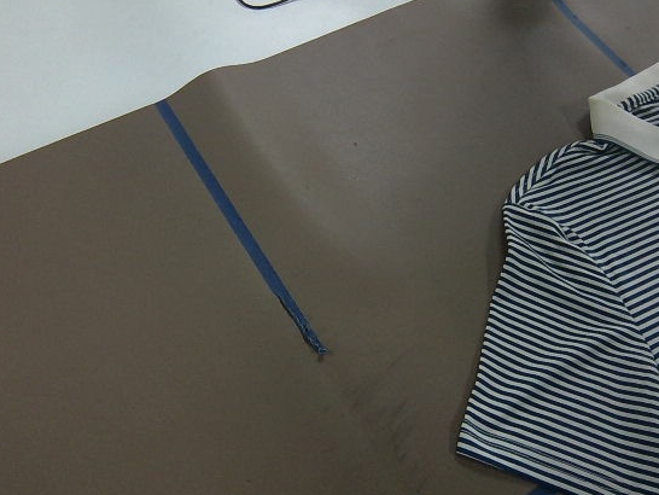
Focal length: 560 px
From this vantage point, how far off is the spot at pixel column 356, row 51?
51.5 cm.
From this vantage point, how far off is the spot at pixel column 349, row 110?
48.4 cm.
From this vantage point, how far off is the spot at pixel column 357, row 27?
52.9 cm.
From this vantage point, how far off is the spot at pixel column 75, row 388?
36.0 cm.
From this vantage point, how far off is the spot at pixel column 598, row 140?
48.6 cm.
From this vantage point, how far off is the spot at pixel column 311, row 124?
47.3 cm.
